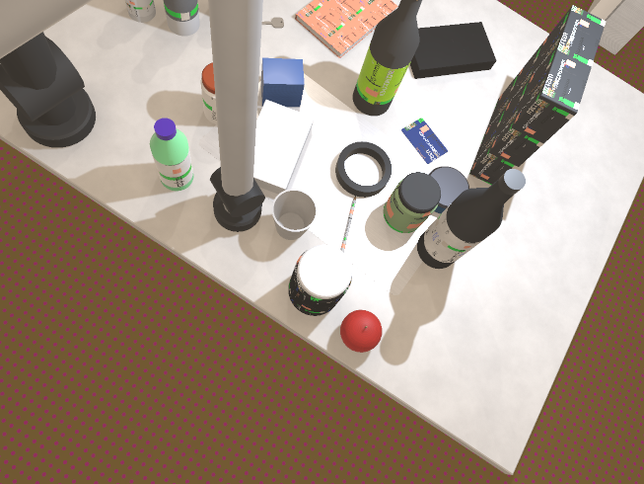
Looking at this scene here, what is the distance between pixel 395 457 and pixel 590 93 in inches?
46.54

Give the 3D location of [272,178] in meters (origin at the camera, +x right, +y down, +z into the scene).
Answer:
(-0.085, -0.110, 0.954)

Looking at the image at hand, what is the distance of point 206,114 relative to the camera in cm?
98.5

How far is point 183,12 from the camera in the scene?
99.5 cm

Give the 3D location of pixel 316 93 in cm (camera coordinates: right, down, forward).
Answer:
(-1.1, -28.4, 105.7)

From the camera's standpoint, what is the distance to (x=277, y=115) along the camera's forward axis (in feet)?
3.259

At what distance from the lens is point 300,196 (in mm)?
917

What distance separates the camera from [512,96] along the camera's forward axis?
991 mm

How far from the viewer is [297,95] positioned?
1003 mm

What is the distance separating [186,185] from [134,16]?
13.89 inches

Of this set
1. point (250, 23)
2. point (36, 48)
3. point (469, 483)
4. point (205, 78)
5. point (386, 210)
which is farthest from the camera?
point (469, 483)

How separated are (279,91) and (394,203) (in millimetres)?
292

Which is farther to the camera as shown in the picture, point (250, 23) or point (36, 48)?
point (36, 48)

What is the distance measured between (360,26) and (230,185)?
1.655 feet

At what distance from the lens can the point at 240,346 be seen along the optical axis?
175.0 cm

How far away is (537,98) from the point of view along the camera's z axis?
0.805m

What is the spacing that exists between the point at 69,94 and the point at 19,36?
1.584ft

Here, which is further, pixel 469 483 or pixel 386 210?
pixel 469 483

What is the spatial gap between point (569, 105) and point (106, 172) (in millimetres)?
749

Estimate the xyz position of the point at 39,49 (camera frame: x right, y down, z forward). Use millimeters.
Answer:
(-378, -258, 754)

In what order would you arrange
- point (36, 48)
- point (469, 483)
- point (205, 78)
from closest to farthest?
1. point (36, 48)
2. point (205, 78)
3. point (469, 483)

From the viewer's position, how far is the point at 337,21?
1.099m

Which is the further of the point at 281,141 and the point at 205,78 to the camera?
the point at 281,141
